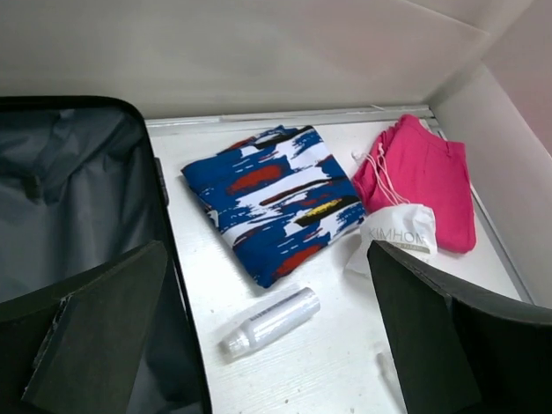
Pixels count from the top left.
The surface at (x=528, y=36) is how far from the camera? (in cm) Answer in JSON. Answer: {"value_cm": 70.6}
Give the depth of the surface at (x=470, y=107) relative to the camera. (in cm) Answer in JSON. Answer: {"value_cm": 85.5}
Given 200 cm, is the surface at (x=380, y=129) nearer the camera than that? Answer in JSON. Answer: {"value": true}
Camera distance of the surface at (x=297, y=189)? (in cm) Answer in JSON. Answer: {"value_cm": 62.7}
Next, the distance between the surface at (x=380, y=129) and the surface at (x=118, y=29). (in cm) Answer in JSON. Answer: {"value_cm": 58.6}
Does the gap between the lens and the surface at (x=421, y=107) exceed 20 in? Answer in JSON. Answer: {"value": true}
